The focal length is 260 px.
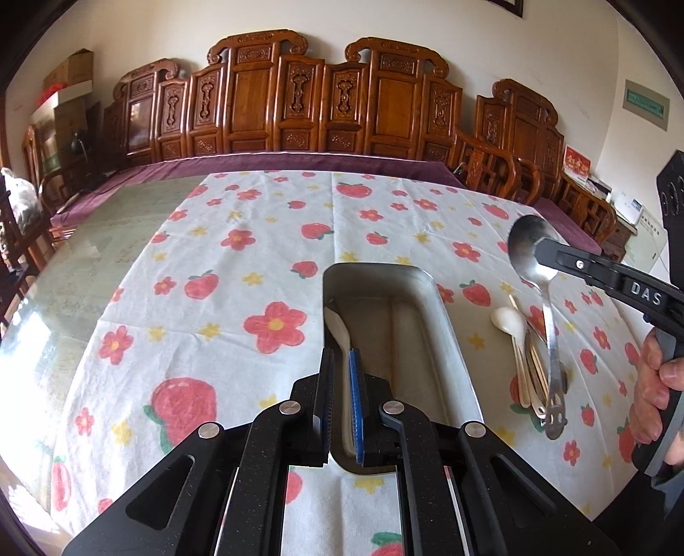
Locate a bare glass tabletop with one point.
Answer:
[85, 256]

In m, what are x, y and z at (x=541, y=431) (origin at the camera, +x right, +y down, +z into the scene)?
(0.223, 0.157, 0.199)

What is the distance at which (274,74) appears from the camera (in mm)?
906

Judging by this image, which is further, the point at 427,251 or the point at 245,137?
the point at 245,137

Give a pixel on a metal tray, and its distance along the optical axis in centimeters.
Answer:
(452, 341), 22.3 centimeters

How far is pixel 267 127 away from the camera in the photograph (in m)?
1.05

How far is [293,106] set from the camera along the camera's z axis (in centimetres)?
100.7

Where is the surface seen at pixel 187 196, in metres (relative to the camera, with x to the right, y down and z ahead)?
(-0.349, -0.214, 0.496)

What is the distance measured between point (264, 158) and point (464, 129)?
103.2 cm

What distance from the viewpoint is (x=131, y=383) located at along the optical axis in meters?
0.20

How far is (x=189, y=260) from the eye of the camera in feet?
1.13

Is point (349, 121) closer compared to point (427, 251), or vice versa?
point (427, 251)

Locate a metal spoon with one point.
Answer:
[550,324]

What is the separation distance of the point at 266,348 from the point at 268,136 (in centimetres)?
118.1

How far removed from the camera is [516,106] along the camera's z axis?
0.95 meters

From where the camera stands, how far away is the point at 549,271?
147 millimetres

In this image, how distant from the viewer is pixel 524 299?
34.9cm

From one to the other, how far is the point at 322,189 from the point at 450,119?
100.9cm

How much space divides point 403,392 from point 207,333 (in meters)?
0.22

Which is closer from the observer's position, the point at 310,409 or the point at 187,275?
the point at 310,409
